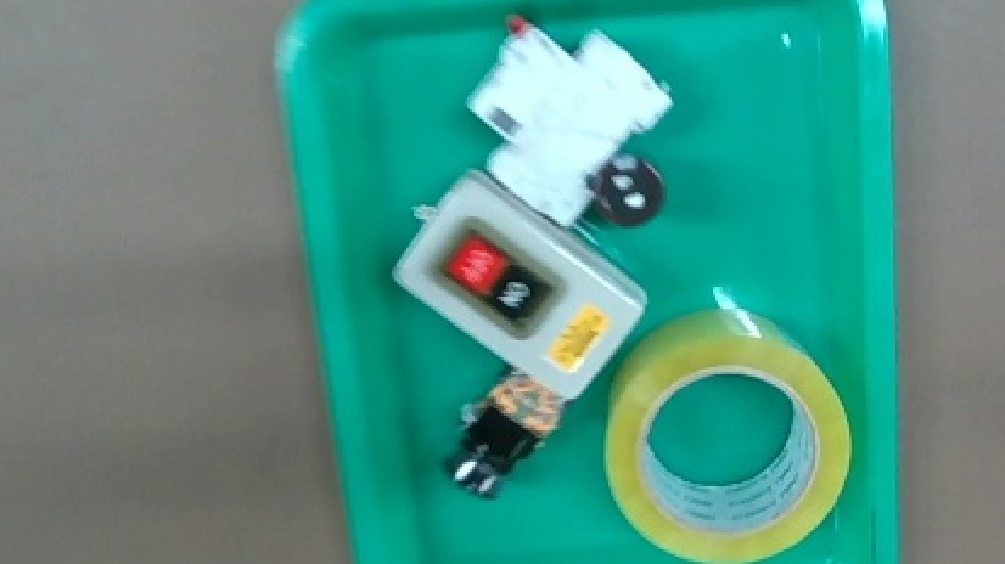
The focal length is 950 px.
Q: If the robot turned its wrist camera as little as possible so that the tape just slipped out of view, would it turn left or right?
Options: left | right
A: left
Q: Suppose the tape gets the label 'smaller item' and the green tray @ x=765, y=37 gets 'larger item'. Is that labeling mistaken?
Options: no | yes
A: no
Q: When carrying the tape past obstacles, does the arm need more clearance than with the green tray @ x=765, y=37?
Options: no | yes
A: no
